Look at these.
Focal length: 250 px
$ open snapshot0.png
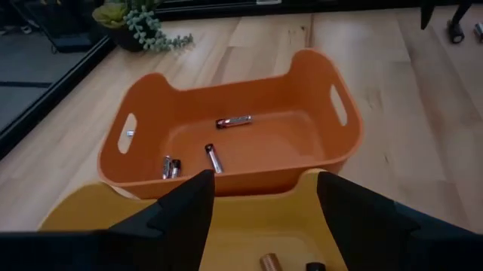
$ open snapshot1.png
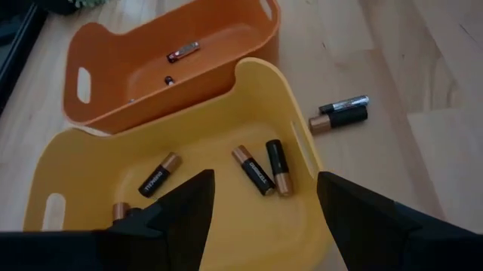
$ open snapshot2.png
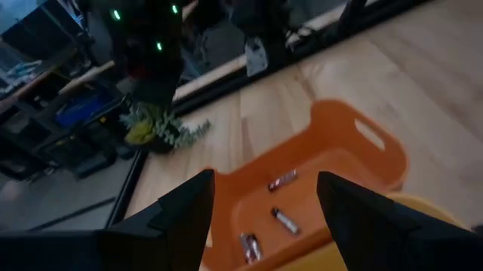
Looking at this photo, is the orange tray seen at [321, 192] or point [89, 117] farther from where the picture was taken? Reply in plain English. Point [89, 117] lies farther out.
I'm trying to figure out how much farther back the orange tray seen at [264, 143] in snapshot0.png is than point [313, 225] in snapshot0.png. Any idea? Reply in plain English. About 8.5 cm.
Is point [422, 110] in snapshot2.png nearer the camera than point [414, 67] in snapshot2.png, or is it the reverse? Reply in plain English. Pretty sure it's point [422, 110] in snapshot2.png.
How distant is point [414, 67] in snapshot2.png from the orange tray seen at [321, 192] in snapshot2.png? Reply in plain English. It's about 37.0 cm.
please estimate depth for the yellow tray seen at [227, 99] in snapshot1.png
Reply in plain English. The camera is 20.8 cm from the yellow tray seen at [227, 99] in snapshot1.png.
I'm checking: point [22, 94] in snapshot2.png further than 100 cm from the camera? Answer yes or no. Yes.
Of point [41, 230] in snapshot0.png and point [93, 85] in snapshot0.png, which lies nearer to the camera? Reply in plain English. Point [41, 230] in snapshot0.png is in front.
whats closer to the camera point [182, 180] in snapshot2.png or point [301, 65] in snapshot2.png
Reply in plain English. Closer: point [182, 180] in snapshot2.png
